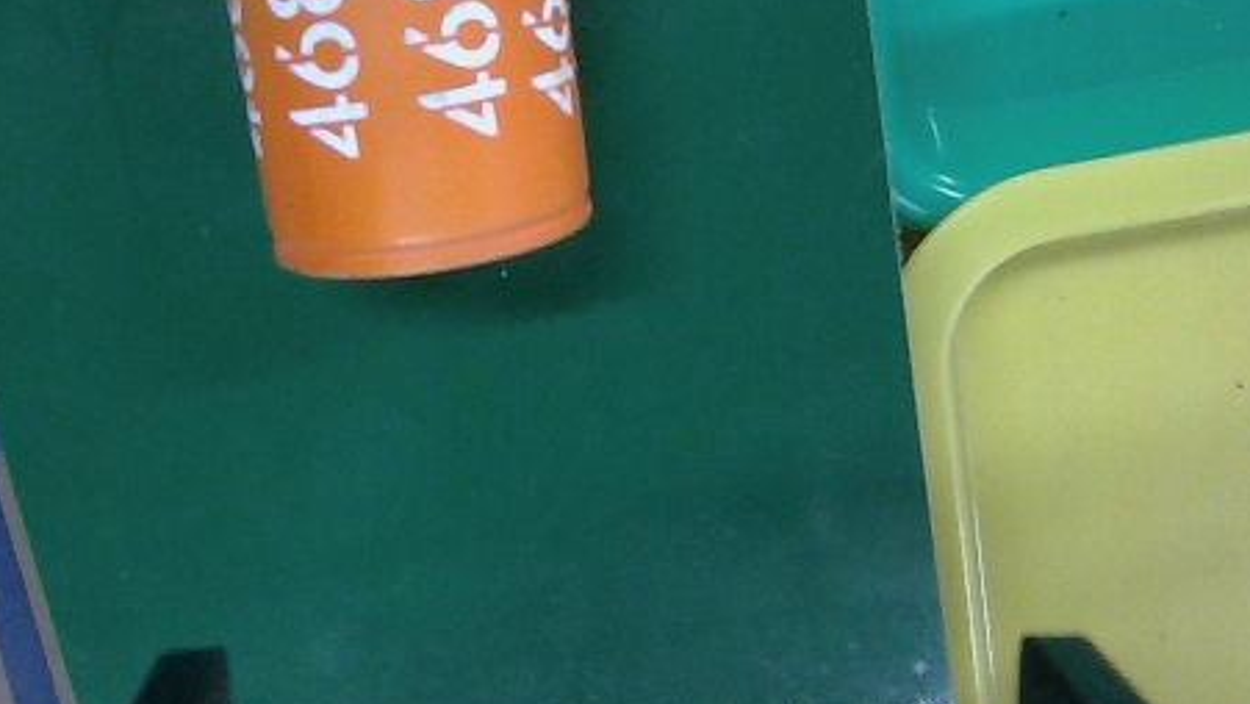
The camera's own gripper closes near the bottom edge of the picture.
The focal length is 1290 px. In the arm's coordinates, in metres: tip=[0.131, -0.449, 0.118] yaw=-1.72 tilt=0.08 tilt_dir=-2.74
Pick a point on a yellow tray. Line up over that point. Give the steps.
Yellow tray: pixel (1159, 333)
Where the gripper would land: (579, 496)
Offset right in the image ~ 0.133 m
Offset up in the image ~ 0.006 m
Image right, in the arm's axes = (cos(yaw), sin(yaw)) = (cos(-1.72), sin(-1.72)) = (-0.149, -0.989)
Image up, in the arm's axes = (-sin(yaw), cos(yaw)) = (0.989, -0.149)
Move = offset right * image right + offset up * image up = 0.133 * (-0.149, -0.989) + 0.006 * (0.989, -0.149) = (-0.014, -0.132) m
Goal = tip + move = (0.131, -0.449) + (-0.014, -0.132) = (0.117, -0.581) m
Distance to move = sqrt((-0.014)**2 + (-0.132)**2) = 0.133 m
Lined up already (within 0.02 m)? 0.133 >= 0.02, so no
